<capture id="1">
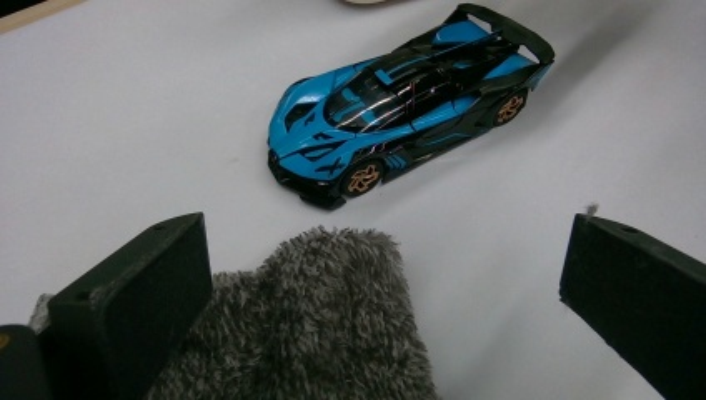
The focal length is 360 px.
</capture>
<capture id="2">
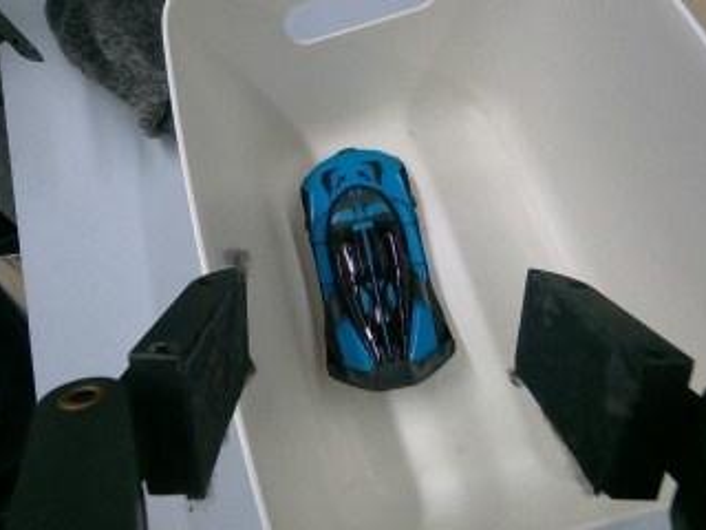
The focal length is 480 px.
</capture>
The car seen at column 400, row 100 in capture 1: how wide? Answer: 58 mm
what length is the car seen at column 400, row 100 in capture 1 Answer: 157 mm
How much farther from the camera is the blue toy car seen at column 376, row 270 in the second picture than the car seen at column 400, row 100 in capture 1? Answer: 91 mm
